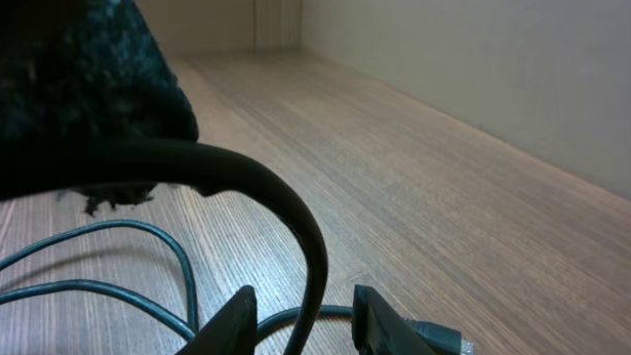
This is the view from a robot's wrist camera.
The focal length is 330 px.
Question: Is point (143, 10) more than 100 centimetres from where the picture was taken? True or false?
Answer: False

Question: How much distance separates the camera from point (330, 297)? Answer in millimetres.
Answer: Around 214 millimetres

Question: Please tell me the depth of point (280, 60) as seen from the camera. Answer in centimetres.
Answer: Around 66.5 centimetres

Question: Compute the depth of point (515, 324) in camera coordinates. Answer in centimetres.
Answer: Around 20.6 centimetres

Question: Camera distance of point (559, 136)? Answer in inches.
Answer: Around 14.4 inches

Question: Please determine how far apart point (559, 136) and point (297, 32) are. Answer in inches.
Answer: Around 22.9 inches

